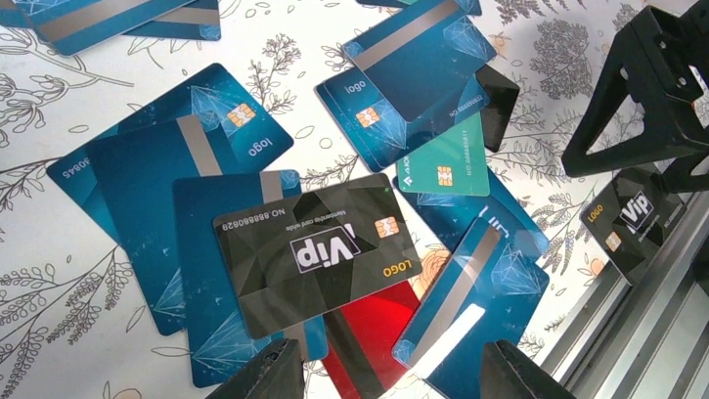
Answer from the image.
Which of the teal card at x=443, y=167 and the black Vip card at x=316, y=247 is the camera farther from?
the teal card

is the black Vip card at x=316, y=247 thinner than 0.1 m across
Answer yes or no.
yes

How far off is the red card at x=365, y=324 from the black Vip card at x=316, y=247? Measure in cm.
4.1 cm

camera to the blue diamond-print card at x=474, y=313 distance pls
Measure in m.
0.211 m

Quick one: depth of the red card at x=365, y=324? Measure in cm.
19.2 cm

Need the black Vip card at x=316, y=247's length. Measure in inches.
3.3 in

